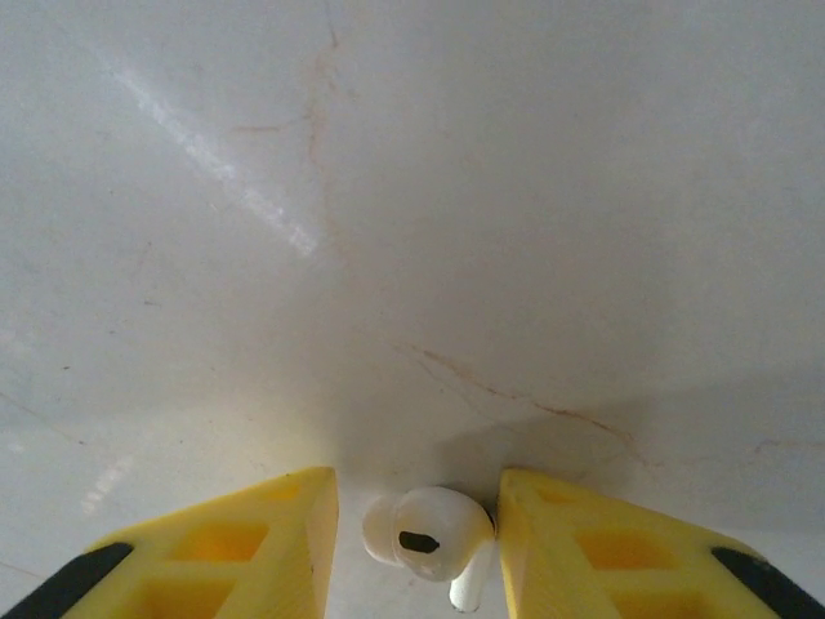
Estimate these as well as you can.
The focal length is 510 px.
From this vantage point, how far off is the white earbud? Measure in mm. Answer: 84 mm, roughly.
